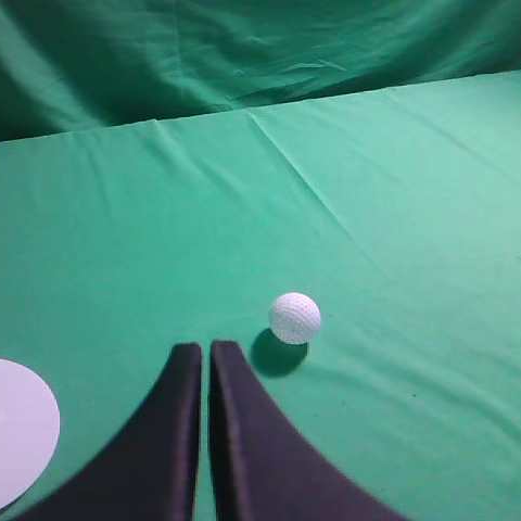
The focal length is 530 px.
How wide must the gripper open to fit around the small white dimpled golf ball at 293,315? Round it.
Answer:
0.04 m
